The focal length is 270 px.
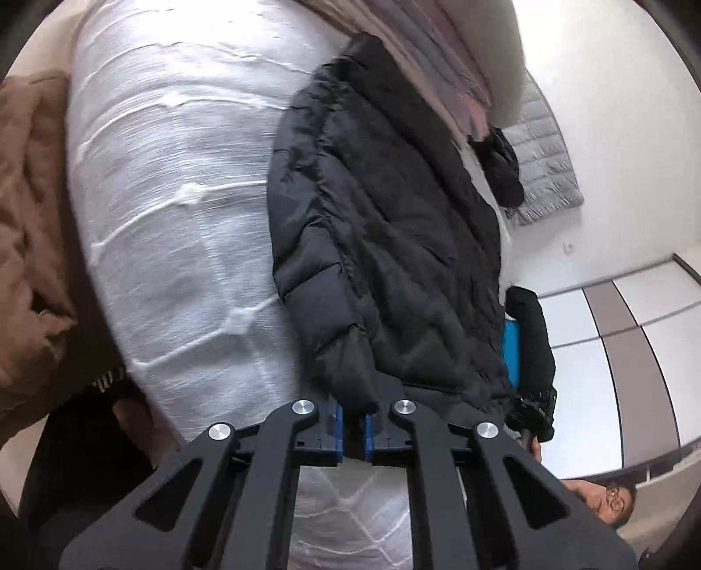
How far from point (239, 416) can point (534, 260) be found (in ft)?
6.911

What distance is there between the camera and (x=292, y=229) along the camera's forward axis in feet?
0.441

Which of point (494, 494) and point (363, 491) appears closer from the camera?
point (494, 494)

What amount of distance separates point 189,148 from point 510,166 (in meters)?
1.473

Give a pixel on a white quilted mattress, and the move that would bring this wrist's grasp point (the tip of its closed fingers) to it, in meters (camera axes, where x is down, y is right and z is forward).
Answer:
[175, 197], offset (-0.077, -0.082, -0.025)

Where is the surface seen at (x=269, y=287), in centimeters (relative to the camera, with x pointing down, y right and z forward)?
(0.0, -3.9, 13.0)

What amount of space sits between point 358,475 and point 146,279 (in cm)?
16.7

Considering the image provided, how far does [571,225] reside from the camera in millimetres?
1388

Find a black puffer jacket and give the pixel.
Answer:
(385, 228)

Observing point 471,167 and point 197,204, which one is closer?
point 197,204

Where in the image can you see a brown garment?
(35, 246)

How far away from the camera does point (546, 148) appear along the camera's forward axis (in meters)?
1.222

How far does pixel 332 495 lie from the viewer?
5.02 inches

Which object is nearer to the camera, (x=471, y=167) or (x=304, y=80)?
(x=304, y=80)

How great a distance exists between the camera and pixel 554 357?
3.755 ft

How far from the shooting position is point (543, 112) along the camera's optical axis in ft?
3.703

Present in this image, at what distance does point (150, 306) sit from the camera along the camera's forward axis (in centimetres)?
9.3

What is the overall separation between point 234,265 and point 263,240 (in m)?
0.023

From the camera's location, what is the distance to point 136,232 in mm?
90

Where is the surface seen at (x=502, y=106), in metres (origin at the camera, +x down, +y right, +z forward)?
(-0.582, 0.501, 0.625)
